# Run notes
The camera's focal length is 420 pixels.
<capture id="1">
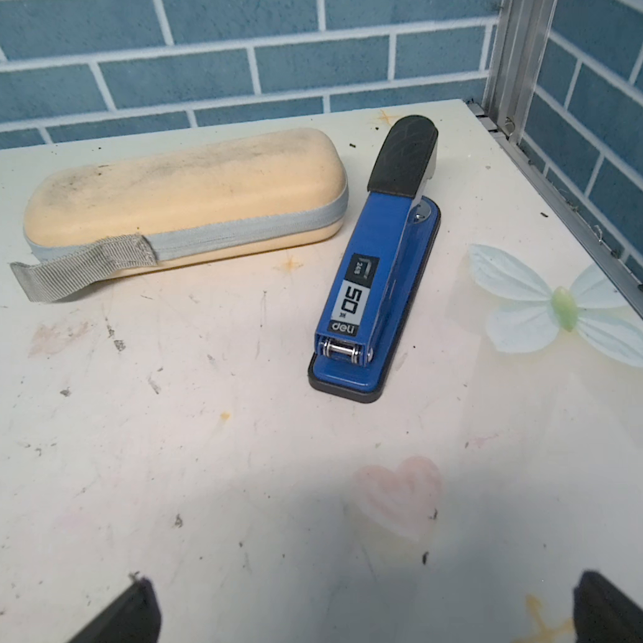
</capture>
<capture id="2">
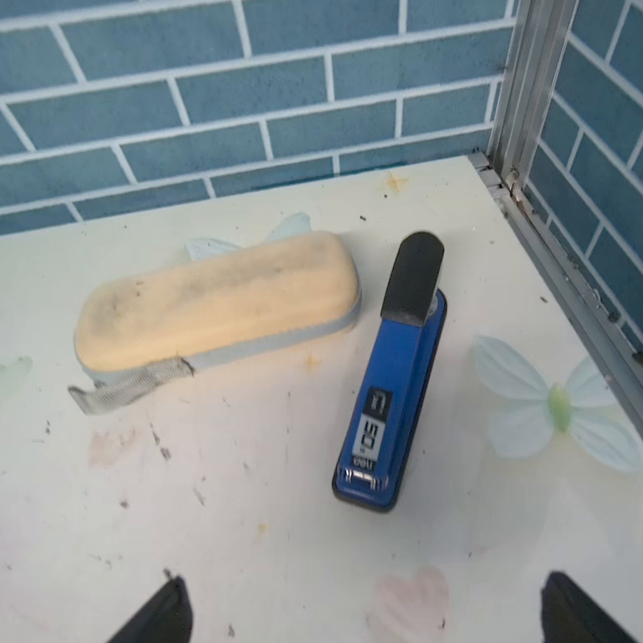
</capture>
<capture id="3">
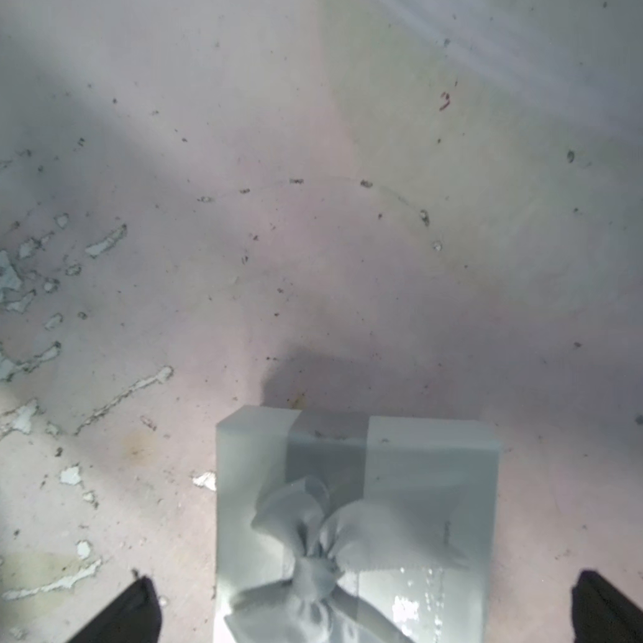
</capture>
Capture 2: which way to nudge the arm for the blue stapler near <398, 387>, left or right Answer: right
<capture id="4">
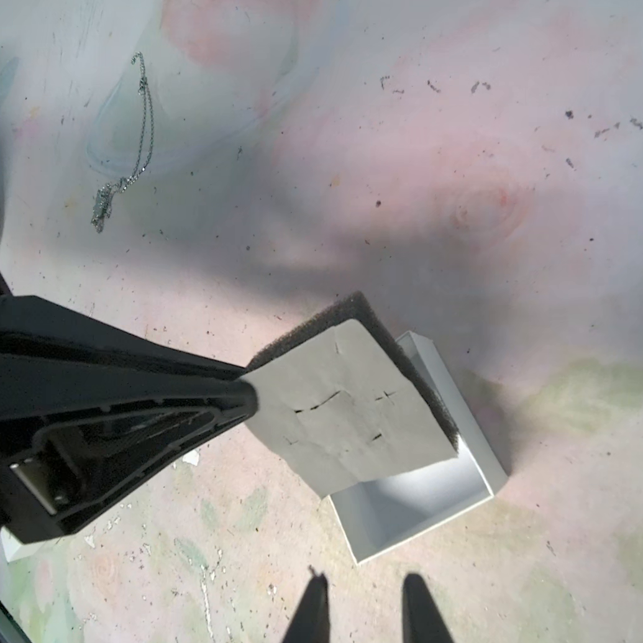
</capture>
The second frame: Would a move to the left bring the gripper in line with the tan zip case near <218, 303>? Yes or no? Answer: yes
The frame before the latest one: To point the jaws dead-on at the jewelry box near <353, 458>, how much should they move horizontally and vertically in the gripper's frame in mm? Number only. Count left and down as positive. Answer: [1, -18]
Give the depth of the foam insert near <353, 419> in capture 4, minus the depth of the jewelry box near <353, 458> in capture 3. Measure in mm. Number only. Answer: 41
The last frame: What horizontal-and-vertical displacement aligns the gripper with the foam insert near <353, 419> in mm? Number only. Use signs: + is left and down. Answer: [2, -3]
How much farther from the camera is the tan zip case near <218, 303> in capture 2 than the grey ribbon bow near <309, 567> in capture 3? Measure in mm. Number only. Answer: 165
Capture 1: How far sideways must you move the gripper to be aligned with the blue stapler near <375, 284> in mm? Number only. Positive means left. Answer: -8
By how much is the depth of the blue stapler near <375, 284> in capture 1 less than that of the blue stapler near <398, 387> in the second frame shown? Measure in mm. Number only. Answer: 36
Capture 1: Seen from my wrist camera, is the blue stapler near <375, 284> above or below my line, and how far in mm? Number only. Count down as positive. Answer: -27
